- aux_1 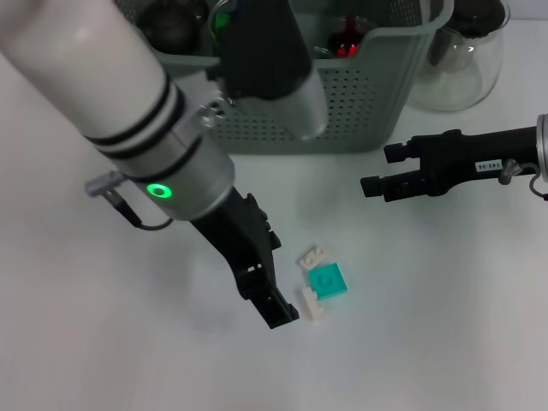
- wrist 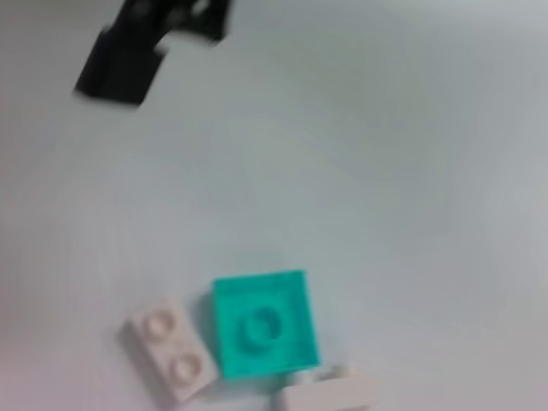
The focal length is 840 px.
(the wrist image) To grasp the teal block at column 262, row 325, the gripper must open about 3.4 centimetres.
